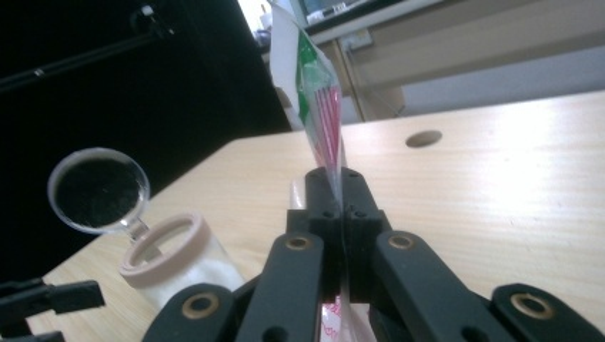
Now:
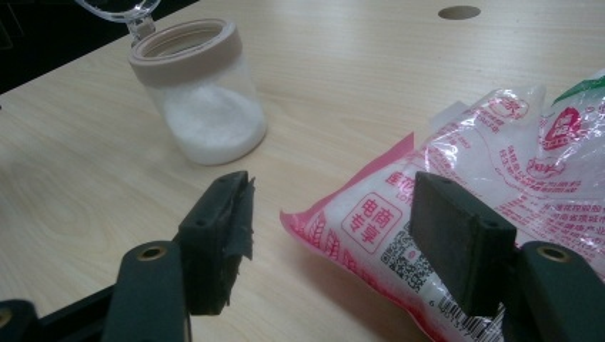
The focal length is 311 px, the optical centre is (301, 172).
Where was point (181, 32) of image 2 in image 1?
[165, 227]
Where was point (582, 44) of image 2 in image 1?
[529, 164]
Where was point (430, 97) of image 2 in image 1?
hidden
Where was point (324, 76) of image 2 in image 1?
hidden
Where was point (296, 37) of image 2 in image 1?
[284, 184]
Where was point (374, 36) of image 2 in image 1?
hidden
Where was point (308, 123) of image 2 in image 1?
hidden
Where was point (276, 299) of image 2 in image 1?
out of view
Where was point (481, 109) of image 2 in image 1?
hidden
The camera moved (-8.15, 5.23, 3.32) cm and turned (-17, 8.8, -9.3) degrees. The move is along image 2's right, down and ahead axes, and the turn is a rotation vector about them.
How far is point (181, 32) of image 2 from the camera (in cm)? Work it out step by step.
Same point in image 1: (165, 227)
Lens distortion: small
Without the rotation = (165, 227) rotated by (17, -8.8, 9.3) degrees = (103, 106)
Shift in x = 103 - 181 = -78 px
Pixels from centre = 103 - 301 = -198 px
Depth = (focal length * move right - pixels from centre * move ahead) / shift = (311 * (-8.15) - (-198) * 3.32) / (-78) = (-2534.65 - (-657.36)) / (-78) = -1877.29 / (-78) = 24.1 cm
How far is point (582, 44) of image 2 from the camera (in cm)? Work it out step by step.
Same point in image 1: (529, 164)
Lens distortion: small
Without the rotation = (529, 164) rotated by (17, -8.8, 9.3) degrees = (474, 106)
Shift in x = 474 - 582 = -108 px
Pixels from centre = 474 - 301 = 173 px
Depth = (focal length * move right - pixels from centre * move ahead) / shift = (311 * (-8.15) - 173 * 3.32) / (-108) = (-2534.65 - 574.36) / (-108) = -3109.01 / (-108) = 28.8 cm
